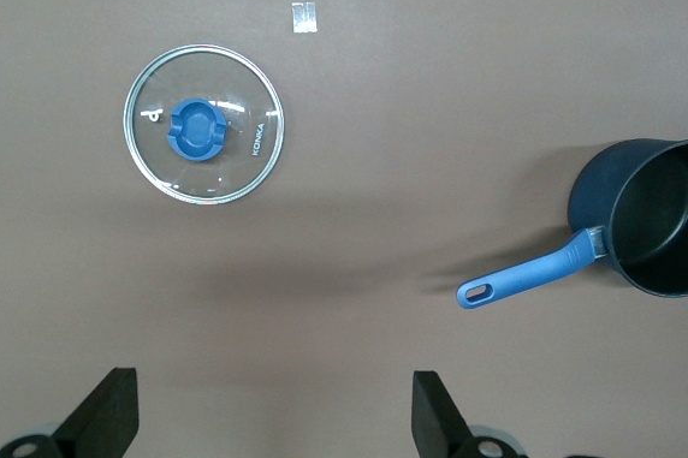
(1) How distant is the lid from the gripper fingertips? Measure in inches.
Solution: 13.6 inches
